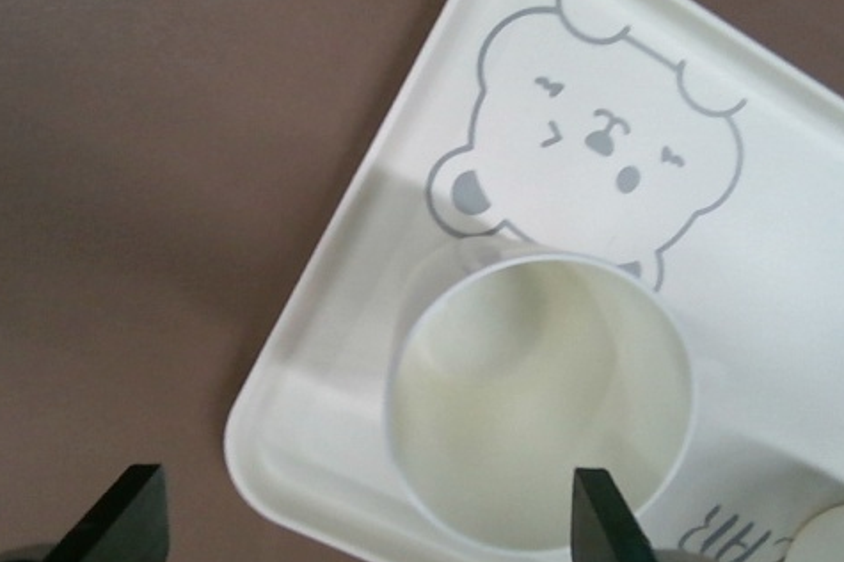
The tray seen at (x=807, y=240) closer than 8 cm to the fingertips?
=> no
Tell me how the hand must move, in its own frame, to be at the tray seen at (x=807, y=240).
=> 15.5 cm right; 5.6 cm up; 9.2 cm forward
